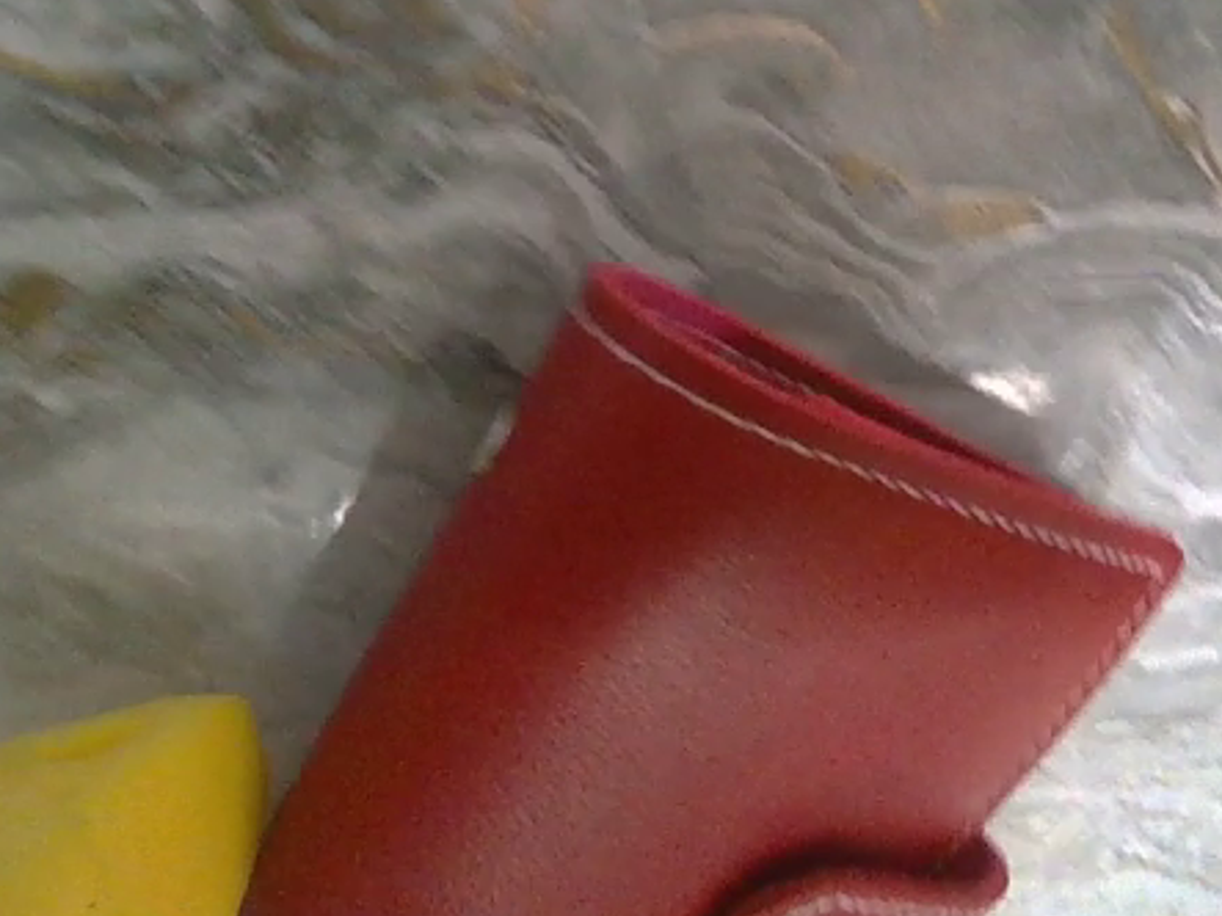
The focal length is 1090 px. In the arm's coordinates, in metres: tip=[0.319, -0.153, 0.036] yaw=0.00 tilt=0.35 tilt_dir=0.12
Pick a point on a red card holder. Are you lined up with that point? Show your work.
Red card holder: at (690, 721)
Going straight down, the gripper lands at: (761, 740)
Error right in the picture ≈ -0.006 m
Error up in the picture ≈ 0.004 m
Picture right, in the arm's axes = (cos(yaw), sin(yaw)) = (cos(0.00), sin(0.00)) = (1.000, 0.000)
Picture up, in the arm's axes = (-sin(yaw), cos(yaw)) = (0.000, 1.000)
Move = error right × picture right + error up × picture up = -0.006 × (1.000, 0.000) + 0.004 × (0.000, 1.000) = (-0.006, 0.004) m
New position = tip + move = (0.319, -0.153) + (-0.006, 0.004) = (0.313, -0.149) m
Length of the move = √((-0.006)² + 0.004²) = 0.007 m
Lined up (within 0.02 m)? 0.007 < 0.02, so yes
